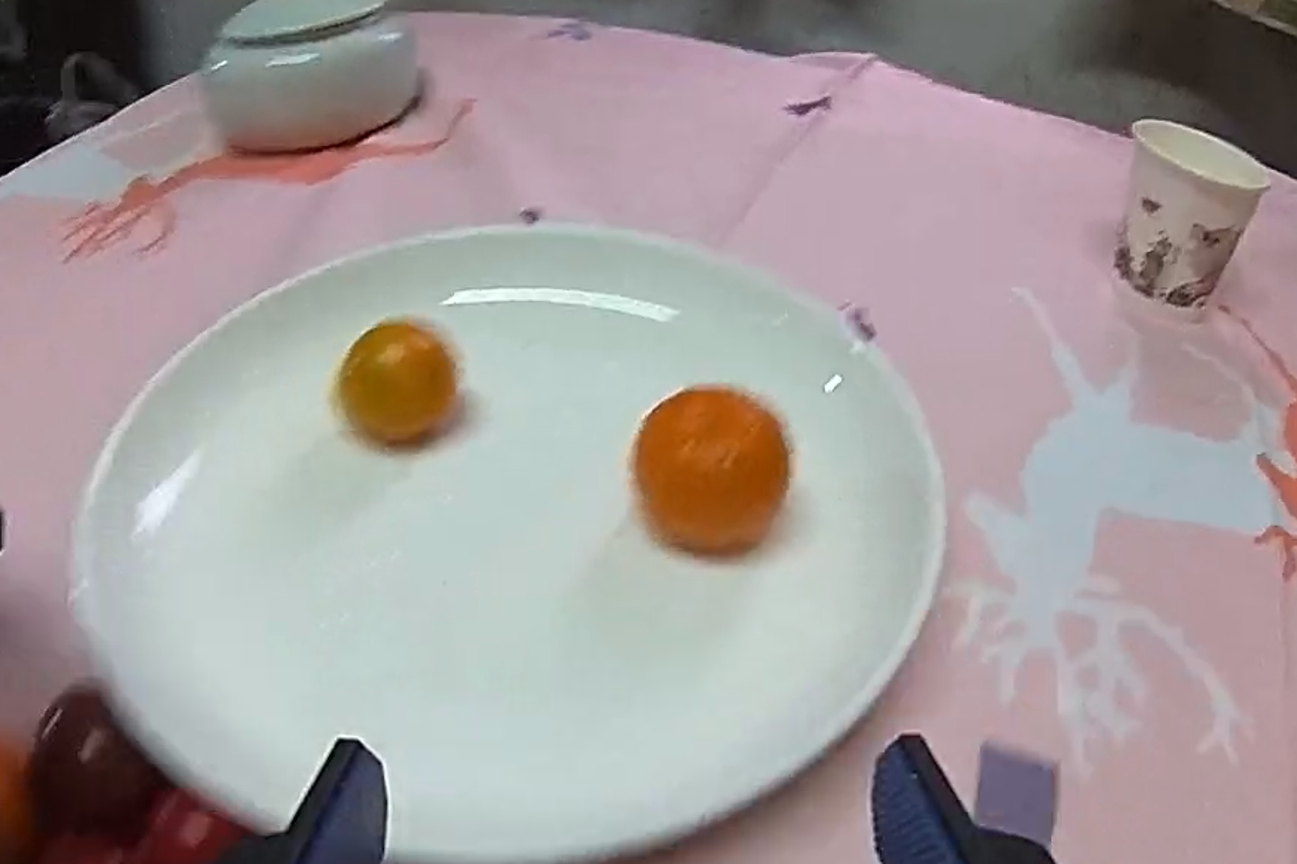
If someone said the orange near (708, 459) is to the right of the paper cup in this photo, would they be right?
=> No
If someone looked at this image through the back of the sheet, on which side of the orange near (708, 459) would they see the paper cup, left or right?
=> Left
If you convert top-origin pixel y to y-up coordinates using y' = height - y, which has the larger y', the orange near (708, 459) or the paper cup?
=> The paper cup
